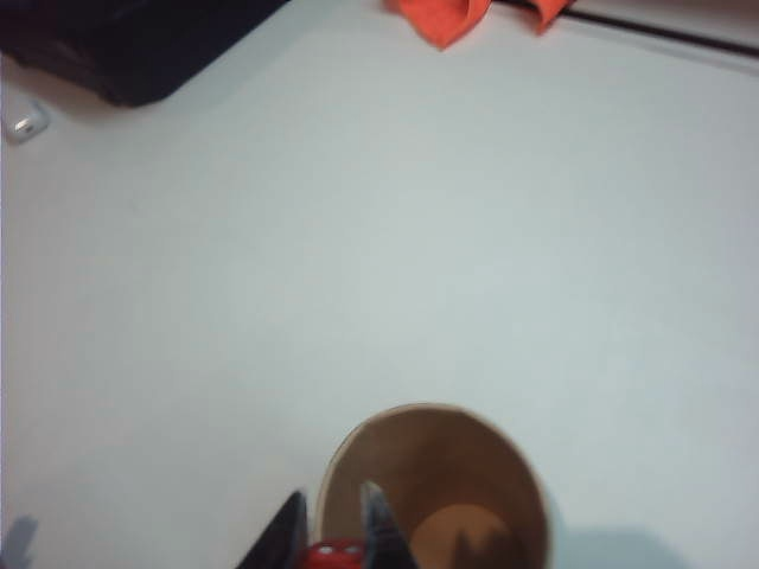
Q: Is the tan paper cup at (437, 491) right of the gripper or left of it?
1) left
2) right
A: 2
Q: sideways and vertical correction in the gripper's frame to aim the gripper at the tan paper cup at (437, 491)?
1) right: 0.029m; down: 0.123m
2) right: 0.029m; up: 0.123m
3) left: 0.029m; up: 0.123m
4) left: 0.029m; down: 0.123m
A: 1
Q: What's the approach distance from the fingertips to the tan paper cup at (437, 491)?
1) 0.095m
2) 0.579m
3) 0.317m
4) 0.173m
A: 1
